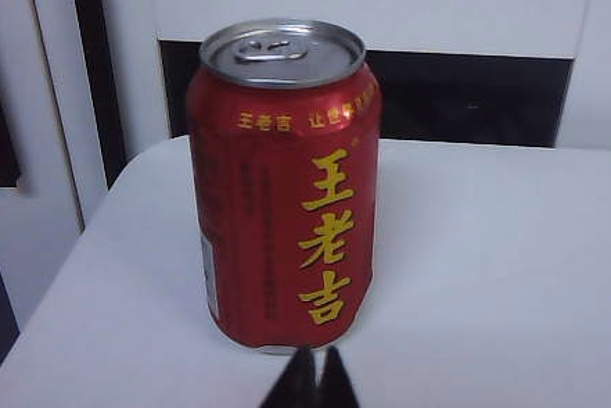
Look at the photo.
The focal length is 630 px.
Relative to the end effector, the can falls on the left.
Moving straight along its axis, the tool tip reaches the level of the can after 0.09 meters.
